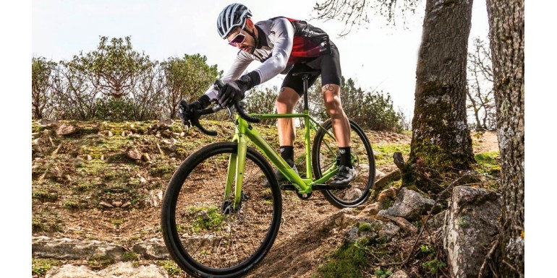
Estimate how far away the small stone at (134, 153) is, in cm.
657.4
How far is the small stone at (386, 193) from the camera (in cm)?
400.0
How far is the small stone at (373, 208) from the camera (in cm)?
386.6
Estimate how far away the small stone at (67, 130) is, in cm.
713.7
